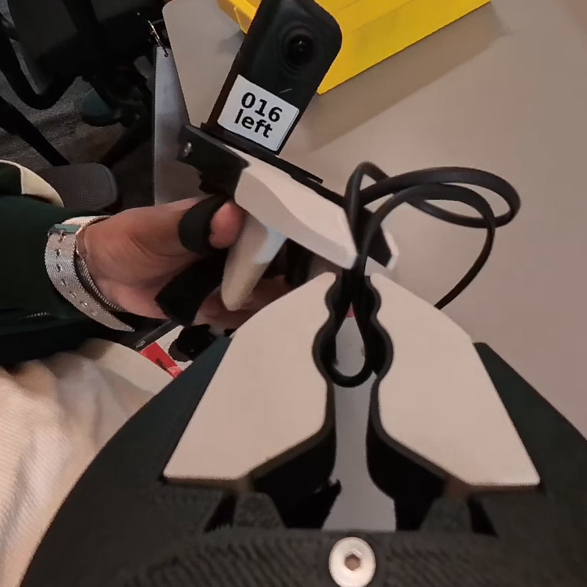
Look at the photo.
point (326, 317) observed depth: 104 millimetres
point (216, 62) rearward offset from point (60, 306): 198 millimetres
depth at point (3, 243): 291 millimetres
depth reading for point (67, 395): 314 millimetres
